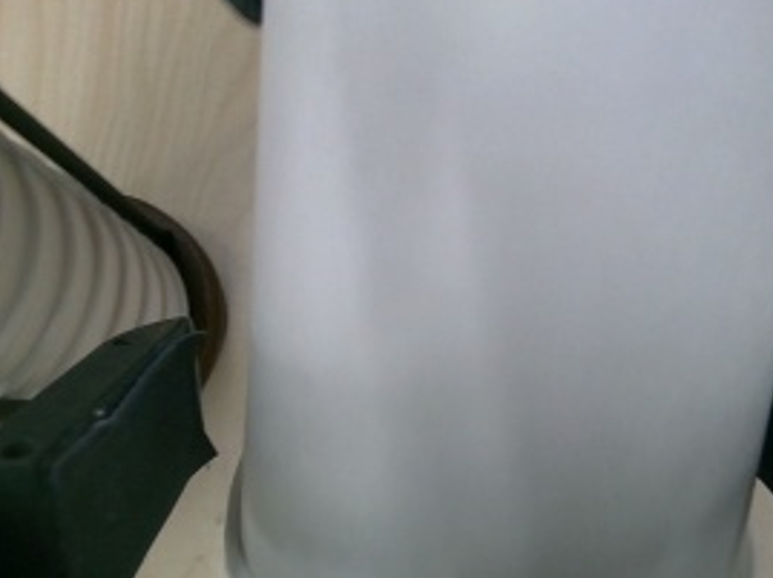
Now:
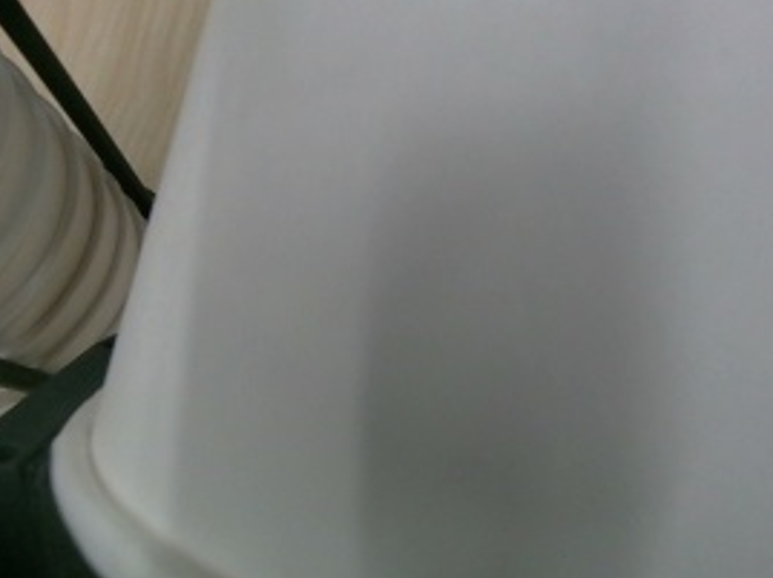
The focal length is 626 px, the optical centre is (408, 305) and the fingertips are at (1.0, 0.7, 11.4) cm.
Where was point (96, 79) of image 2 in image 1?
[80, 91]
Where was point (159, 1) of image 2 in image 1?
[128, 1]
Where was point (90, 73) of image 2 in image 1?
[74, 86]
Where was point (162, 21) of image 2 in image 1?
[134, 21]
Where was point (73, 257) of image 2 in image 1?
[82, 299]
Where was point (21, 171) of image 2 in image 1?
[21, 236]
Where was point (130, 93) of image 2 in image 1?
[115, 103]
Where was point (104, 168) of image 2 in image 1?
[98, 201]
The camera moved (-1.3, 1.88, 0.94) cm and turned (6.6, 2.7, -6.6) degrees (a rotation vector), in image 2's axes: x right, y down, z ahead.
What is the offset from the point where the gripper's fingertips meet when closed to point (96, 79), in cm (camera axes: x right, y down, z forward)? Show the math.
Same point in image 1: (80, 91)
Lens distortion: small
With the camera's turn undone = (80, 91) rotated by (-6.6, -2.7, 6.6) degrees = (77, 127)
Parallax in y = 127 − 79 = 48 px
Pixels from centre = 127 − 305 = -178 px
Depth = (focal length × move down − pixels from centre × move ahead) ÷ parallax = (626 × 1.88 − (-178) × 0.94) ÷ 48 = (1176.88 − (-167.32)) ÷ 48 = 1344.2 ÷ 48 = 28.0 cm
Right of the camera ≈ -14.1 cm
Down from the camera ≈ -10.3 cm
From the fingertips = (right, down, depth) − fingertips = (-14.1, -10.3, 28.0) − (1.0, 0.7, 11.4) = (-15.1, -11.0, 16.6) cm
Would the fingertips close on that exact spot? no
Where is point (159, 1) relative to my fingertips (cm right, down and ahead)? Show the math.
Same point in image 1: (128, 1)
Lens distortion: small
With the camera's turn undone = (128, 1) rotated by (-6.6, -2.7, 6.6) degrees = (139, 50)
Parallax in y = 50 − 1 = 49 px
Pixels from centre = 50 − 305 = -255 px
Depth = (focal length × move down − pixels from centre × move ahead) ÷ parallax = (626 × 1.88 − (-255) × 0.94) ÷ 49 = (1176.88 − (-239.7)) ÷ 49 = 1416.58 ÷ 49 = 28.9 cm
Right of the camera ≈ -11.7 cm
Down from the camera ≈ -14.2 cm
From the fingertips = (right, down, depth) − fingertips = (-11.7, -14.2, 28.9) − (1.0, 0.7, 11.4) = (-12.7, -14.9, 17.5) cm
Would the fingertips close on that exact spot? no
